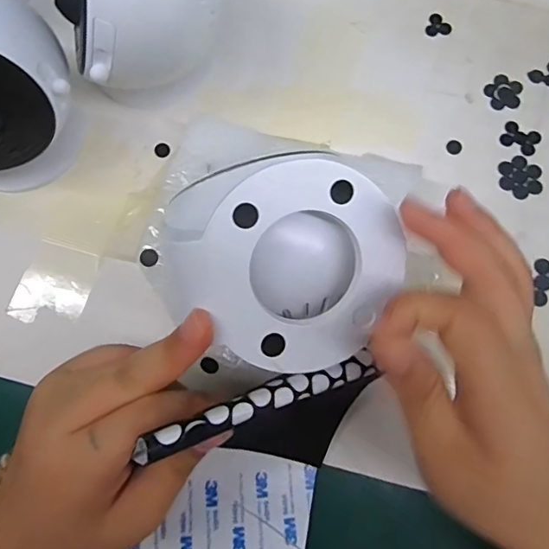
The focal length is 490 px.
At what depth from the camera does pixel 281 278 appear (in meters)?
0.216

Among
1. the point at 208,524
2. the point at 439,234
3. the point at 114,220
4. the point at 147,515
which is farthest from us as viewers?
the point at 114,220

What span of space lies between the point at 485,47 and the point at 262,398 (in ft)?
0.965

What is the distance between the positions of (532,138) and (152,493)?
310 millimetres

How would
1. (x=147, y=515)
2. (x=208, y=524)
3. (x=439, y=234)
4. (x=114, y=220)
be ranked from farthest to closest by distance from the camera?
(x=114, y=220)
(x=208, y=524)
(x=147, y=515)
(x=439, y=234)

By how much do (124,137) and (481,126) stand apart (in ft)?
0.809

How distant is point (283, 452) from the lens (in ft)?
0.977

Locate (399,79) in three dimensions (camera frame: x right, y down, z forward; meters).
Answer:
(0.090, -0.140, 0.333)

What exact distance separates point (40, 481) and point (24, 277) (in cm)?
15.6

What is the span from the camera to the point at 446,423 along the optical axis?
18.9 centimetres

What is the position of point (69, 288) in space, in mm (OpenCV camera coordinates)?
(-129, 7, 317)

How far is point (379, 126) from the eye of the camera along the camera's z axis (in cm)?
33.0

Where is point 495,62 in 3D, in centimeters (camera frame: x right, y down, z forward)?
(16.0, -15.3, 33.3)

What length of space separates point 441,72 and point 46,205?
28.7 centimetres

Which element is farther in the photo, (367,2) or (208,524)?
(367,2)

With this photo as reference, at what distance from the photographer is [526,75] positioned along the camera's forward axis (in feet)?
1.087

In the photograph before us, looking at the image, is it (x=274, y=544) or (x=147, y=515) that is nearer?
(x=147, y=515)

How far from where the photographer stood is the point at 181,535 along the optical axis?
0.934 feet

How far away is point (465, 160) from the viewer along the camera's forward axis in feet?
1.063

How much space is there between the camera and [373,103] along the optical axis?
1.090 feet

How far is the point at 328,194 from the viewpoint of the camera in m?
0.193

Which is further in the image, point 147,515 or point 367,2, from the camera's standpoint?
point 367,2

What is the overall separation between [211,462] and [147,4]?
0.248 meters
